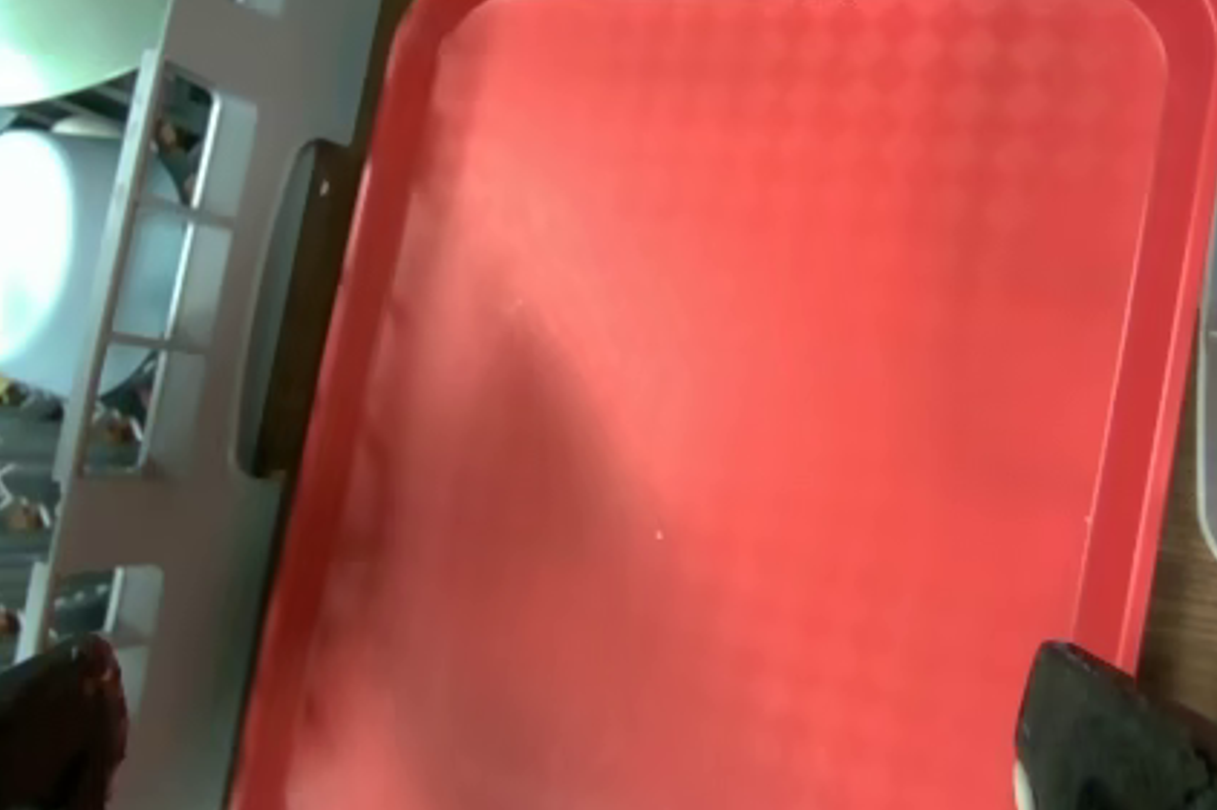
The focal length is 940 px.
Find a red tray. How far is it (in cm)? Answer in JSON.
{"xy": [748, 396], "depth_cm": 32.3}
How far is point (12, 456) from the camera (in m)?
0.405
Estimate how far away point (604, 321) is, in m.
0.350
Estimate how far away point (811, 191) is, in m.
0.323
